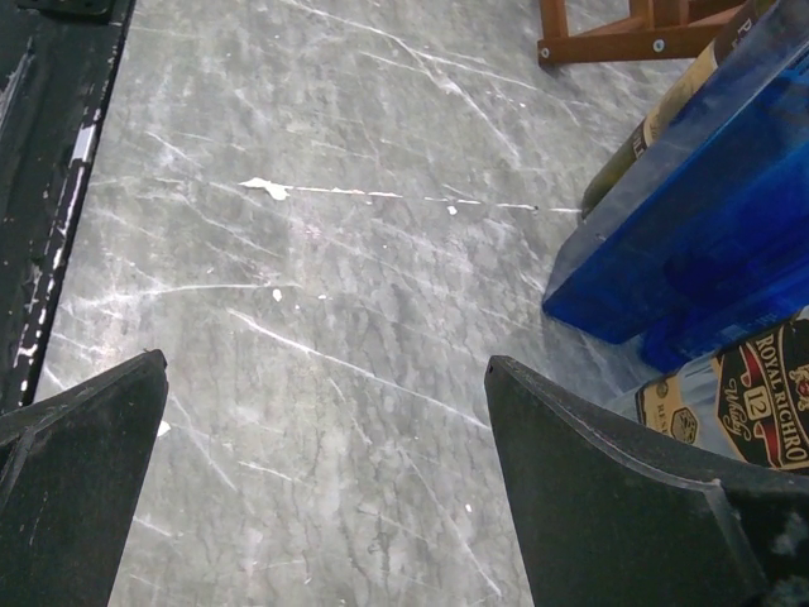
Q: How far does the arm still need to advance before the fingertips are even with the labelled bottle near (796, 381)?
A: 3.0 centimetres more.
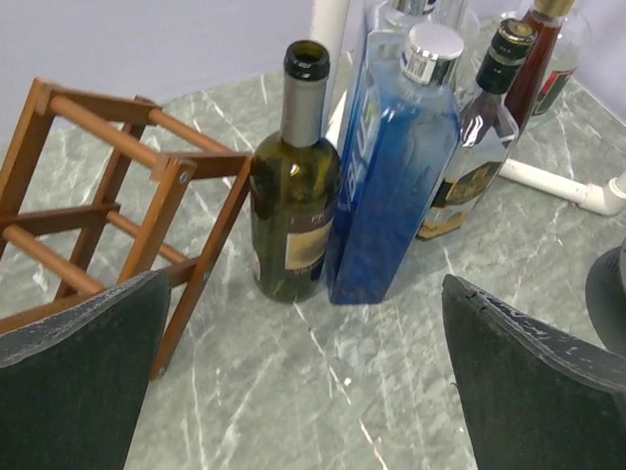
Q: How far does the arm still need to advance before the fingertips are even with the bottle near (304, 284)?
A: 17.4 centimetres more.
